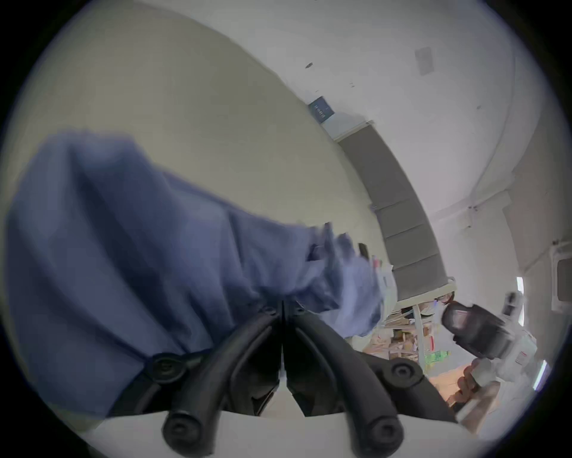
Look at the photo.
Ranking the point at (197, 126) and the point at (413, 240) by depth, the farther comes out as the point at (413, 240).
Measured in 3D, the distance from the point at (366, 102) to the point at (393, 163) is 0.503 meters.
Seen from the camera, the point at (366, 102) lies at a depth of 0.868 meters.
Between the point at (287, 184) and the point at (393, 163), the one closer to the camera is the point at (287, 184).
